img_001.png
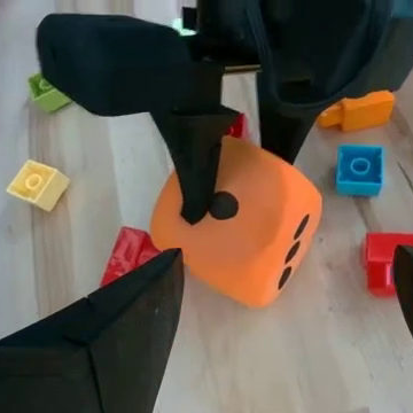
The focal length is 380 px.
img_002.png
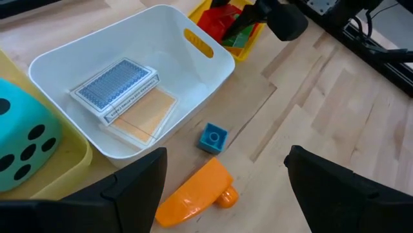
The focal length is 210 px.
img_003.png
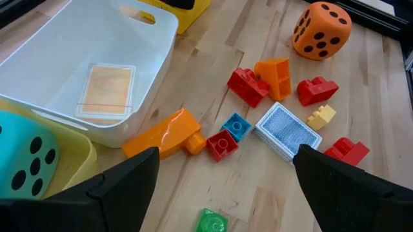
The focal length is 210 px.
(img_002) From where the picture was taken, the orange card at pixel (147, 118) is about 26.6 centimetres away.
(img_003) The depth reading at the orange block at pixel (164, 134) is 26.3 centimetres.
